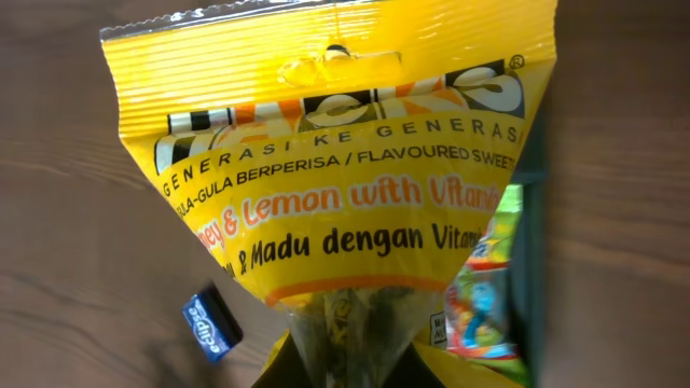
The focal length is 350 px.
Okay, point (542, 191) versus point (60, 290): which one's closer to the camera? Point (542, 191), I think.
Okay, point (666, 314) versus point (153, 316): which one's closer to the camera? Point (666, 314), I think.
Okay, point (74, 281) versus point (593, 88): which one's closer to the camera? Point (593, 88), I think.
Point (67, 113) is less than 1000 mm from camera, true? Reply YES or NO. YES
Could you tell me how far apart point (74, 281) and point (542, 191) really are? Approximately 655 mm.
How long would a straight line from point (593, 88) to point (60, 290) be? Approximately 753 mm.
